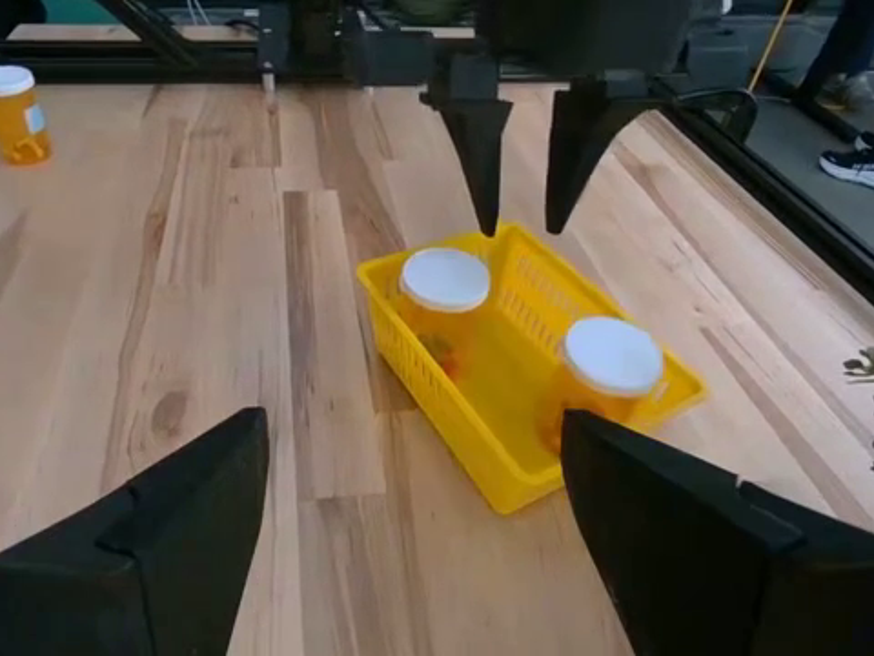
Suppose the white cap at (614, 356) moved straight down the image without any sideways drift. Would it end up in the right half of the frame?
(1) no
(2) yes
(2)
Would pushing the white cap at (614, 356) toward the gripper mean moving it rightward in the camera's view?
(1) yes
(2) no
(2)
